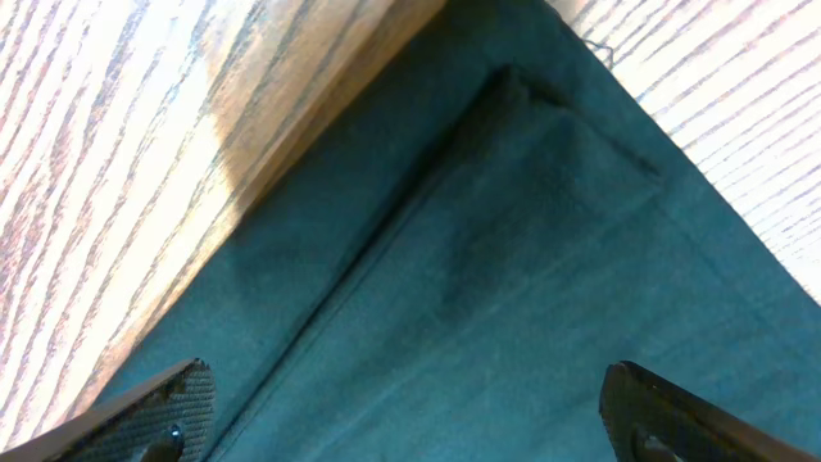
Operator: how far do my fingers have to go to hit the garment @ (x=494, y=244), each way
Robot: Using the gripper's own axes, the move from the fingertips to the garment is 33 millimetres right, 1 millimetre up and 69 millimetres forward.
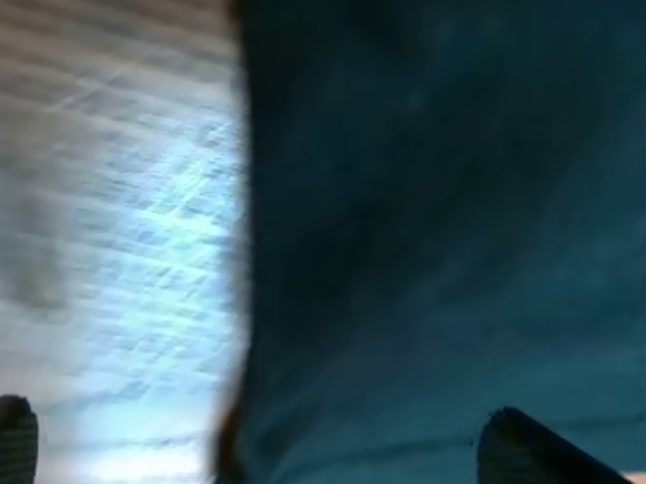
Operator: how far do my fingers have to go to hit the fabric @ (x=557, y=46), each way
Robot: Using the gripper's own axes, the move from the fingertips to the fabric is 42 millimetres right, 55 millimetres up and 16 millimetres forward.
